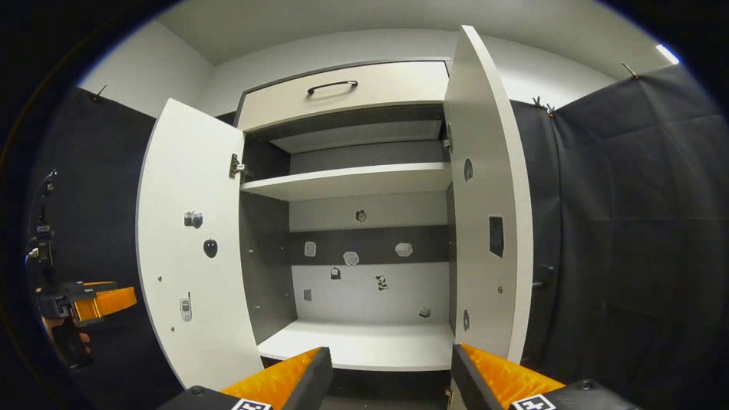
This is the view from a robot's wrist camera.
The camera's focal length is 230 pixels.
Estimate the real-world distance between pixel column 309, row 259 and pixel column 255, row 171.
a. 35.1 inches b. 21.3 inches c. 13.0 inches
c. 13.0 inches
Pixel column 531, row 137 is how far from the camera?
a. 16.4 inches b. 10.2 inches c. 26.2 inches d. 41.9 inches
c. 26.2 inches
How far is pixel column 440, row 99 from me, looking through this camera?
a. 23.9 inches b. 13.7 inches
b. 13.7 inches
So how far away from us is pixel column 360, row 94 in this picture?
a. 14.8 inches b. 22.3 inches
a. 14.8 inches
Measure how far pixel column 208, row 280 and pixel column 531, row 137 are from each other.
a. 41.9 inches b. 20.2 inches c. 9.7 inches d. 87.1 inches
a. 41.9 inches
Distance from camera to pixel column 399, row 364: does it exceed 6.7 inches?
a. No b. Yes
b. Yes
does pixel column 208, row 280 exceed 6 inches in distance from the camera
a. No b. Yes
b. Yes
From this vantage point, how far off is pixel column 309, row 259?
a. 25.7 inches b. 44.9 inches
a. 25.7 inches
